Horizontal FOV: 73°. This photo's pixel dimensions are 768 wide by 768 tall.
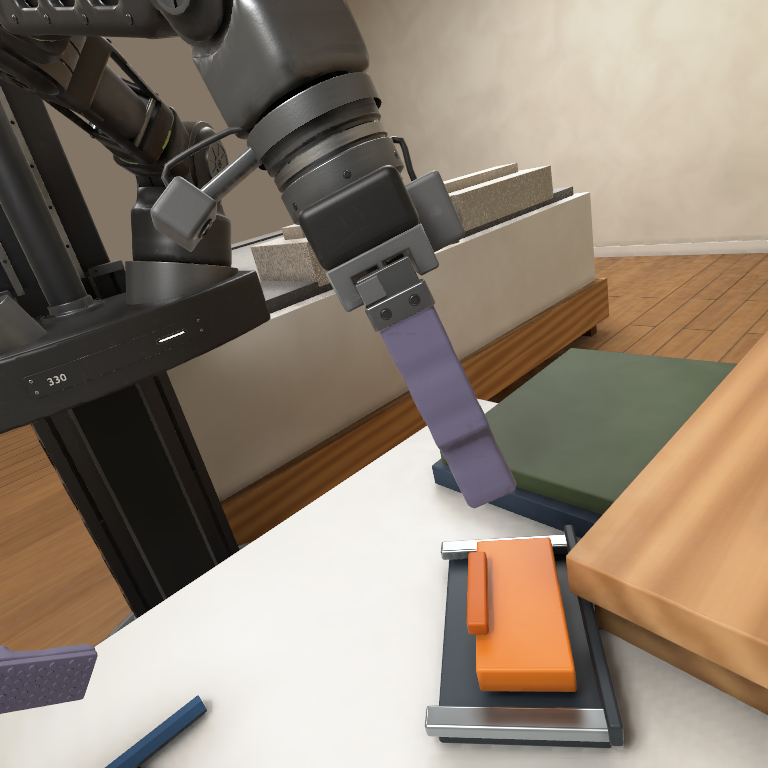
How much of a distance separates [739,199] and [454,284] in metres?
2.561

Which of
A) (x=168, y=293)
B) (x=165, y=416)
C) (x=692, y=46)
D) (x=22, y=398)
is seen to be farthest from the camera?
(x=692, y=46)

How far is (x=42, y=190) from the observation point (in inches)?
31.10

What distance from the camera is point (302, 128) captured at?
0.764 ft

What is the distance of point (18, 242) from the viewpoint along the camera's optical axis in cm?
78.5

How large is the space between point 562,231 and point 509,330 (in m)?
0.550

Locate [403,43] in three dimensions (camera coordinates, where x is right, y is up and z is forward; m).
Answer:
(0.174, 3.041, 4.632)

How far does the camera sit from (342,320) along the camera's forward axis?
159.6 cm

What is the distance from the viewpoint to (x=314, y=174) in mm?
239

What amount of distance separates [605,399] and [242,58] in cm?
43.0

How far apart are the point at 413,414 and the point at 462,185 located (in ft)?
3.227

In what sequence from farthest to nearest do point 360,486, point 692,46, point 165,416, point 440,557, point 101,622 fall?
1. point 692,46
2. point 101,622
3. point 165,416
4. point 360,486
5. point 440,557

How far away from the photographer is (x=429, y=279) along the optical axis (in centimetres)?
181.4

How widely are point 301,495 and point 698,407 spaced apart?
1245 mm

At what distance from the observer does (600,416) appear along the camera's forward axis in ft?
1.592

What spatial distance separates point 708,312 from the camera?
8.562 feet

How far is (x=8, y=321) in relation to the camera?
604 millimetres

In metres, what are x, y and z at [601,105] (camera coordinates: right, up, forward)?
(1.532, 1.962, 3.653)

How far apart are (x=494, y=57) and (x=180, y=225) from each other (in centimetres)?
467.2

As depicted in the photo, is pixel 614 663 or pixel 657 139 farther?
pixel 657 139

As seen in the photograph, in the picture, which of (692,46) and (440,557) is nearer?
(440,557)

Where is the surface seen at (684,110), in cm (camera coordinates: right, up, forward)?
(191.7, 174.5, 330.9)

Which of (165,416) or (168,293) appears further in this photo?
(165,416)
